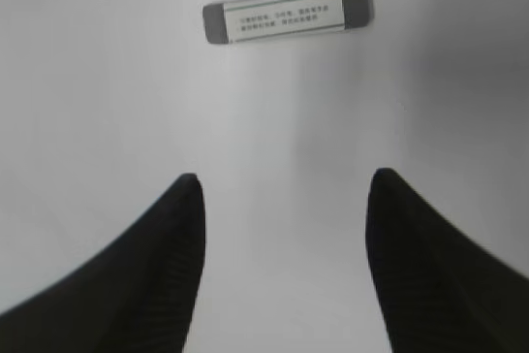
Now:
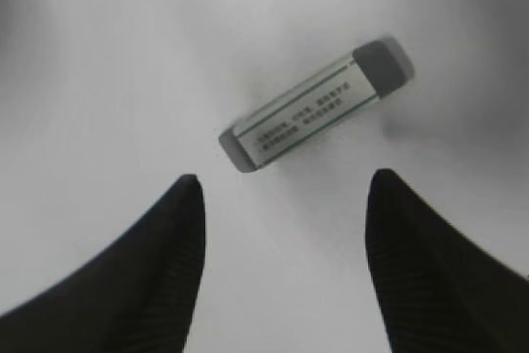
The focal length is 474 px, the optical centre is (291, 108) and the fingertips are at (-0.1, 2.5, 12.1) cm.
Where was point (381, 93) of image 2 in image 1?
[349, 24]
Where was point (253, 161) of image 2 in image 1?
[227, 35]
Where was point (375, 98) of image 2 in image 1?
[343, 26]
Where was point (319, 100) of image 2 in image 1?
[301, 10]
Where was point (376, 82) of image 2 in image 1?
[348, 15]
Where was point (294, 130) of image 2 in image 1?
[271, 24]
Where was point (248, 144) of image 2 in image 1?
[230, 20]
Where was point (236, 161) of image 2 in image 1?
[213, 30]
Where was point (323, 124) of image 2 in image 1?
[297, 29]
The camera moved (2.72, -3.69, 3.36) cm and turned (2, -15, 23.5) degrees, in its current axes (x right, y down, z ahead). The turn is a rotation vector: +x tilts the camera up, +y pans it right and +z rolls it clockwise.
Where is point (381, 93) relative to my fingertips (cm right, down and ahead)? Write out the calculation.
Same point in image 1: (349, 24)
Lens distortion: small
With the camera's turn undone = (349, 24) rotated by (-2, 15, -23.5) degrees = (439, -7)
Parallax in y = -7 - 93 = -100 px
Pixels from centre = -7 - 108 = -115 px
Depth = (focal length · move down - pixels from centre · move ahead) / parallax = (474 · (-3.69) - (-115) · 3.36) / (-100) = (-1749.06 - (-386.4)) / (-100) = -1362.66 / (-100) = 13.6 cm
Right of the camera = (x - centre x) · depth / focal length = (381 - 291) · 13.6 / 474 = 2.6 cm
Down from the camera = (y - centre y) · depth / focal length = (93 - 108) · 13.6 / 474 = -0.4 cm
From the fingertips = (right, down, depth) - fingertips = (2.6, -0.4, 13.6) - (-0.1, 2.5, 12.1) = (2.7, -2.9, 1.5) cm
If I closed now, would that point be between the fingertips? no
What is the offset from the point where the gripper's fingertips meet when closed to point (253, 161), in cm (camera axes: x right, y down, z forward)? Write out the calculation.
Same point in image 1: (227, 35)
Lens distortion: small
With the camera's turn undone = (227, 35) rotated by (-2, 15, -23.5) degrees = (328, 58)
Parallax in y = 58 - 161 = -103 px
Pixels from centre = 58 - 108 = -50 px
Depth = (focal length · move down - pixels from centre · move ahead) / parallax = (474 · (-3.69) - (-50) · 3.36) / (-103) = (-1749.06 - (-168)) / (-103) = -1581.06 / (-103) = 15.4 cm
Right of the camera = (x - centre x) · depth / focal length = (253 - 291) · 15.4 / 474 = -1.2 cm
Down from the camera = (y - centre y) · depth / focal length = (161 - 108) · 15.4 / 474 = 1.7 cm
From the fingertips = (right, down, depth) - fingertips = (-1.2, 1.7, 15.4) - (-0.1, 2.5, 12.1) = (-1.1, -0.8, 3.3) cm
If I closed now, would that point be between the fingertips? no
